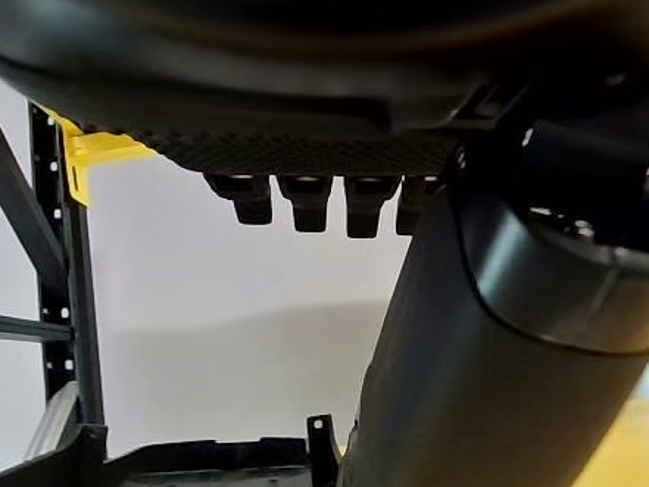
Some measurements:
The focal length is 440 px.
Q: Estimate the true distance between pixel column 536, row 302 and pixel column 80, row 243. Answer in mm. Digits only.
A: 690
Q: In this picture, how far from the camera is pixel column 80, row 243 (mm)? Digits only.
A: 644
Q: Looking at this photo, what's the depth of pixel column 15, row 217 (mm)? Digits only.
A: 556
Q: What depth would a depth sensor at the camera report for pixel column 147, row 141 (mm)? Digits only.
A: 79
